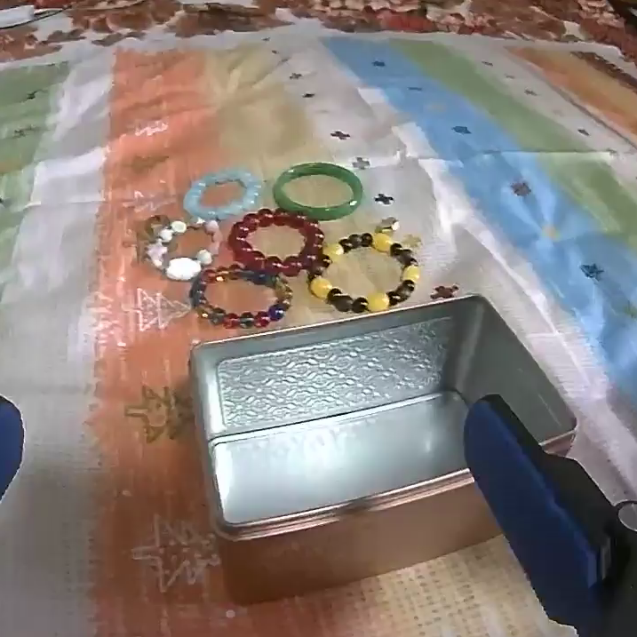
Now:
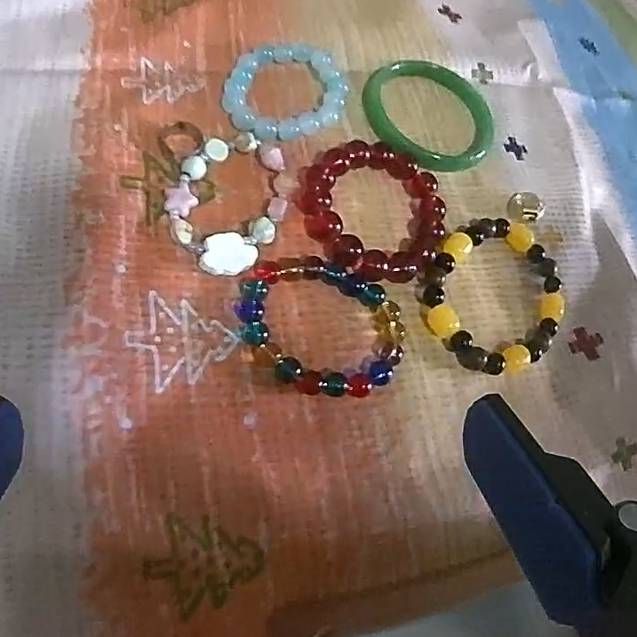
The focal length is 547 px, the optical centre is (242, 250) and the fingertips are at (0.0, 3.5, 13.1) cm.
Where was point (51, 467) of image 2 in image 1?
[74, 360]
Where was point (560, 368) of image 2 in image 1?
[418, 305]
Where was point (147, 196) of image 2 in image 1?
[138, 250]
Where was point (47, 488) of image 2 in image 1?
[71, 369]
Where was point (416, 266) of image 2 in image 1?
[302, 263]
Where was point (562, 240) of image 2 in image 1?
[422, 240]
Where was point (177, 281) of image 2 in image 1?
[154, 284]
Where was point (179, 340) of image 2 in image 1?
[154, 309]
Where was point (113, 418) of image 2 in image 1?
[113, 341]
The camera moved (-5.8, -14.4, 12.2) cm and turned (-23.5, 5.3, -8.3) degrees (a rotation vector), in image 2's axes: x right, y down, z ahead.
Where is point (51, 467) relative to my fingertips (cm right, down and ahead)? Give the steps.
In image 1: (74, 360)
Lens distortion: large, but it has little effect on this depth
Without the rotation = (74, 360) rotated by (23.5, -5.3, 8.3) degrees = (16, 102)
Shift in y = 102 - 467 = -365 px
Pixels from centre = 102 - 250 = -148 px
Depth = (focal length · move down - pixels from centre · move ahead) / shift = (547 · (-14.4) - (-148) · 12.2) / (-365) = (-7876.8 - (-1805.6)) / (-365) = -6071.2 / (-365) = 16.6 cm
Right of the camera ≈ -6.5 cm
Down from the camera ≈ 7.3 cm
Offset = (right, down, depth) - fingertips = (-6.5, 7.3, 16.6) - (0.0, 3.5, 13.1) = (-6.5, 3.8, 3.5) cm
Between the fingers? no
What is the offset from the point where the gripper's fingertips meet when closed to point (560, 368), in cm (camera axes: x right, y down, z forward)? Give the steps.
In image 1: (418, 305)
Lens distortion: large, but it has little effect on this depth
Without the rotation = (418, 305) rotated by (23.5, -5.3, 8.3) degrees = (375, 99)
Shift in y = 99 - 368 = -269 px
Pixels from centre = 99 - 250 = -151 px
Depth = (focal length · move down - pixels from centre · move ahead) / shift = (547 · (-14.4) - (-151) · 12.2) / (-269) = (-7876.8 - (-1842.2)) / (-269) = -6034.6 / (-269) = 22.4 cm
Right of the camera ≈ 15.0 cm
Down from the camera ≈ 5.6 cm
Offset = (right, down, depth) - fingertips = (15.0, 5.6, 22.4) - (0.0, 3.5, 13.1) = (15.0, 2.1, 9.3) cm
Between the fingers? no
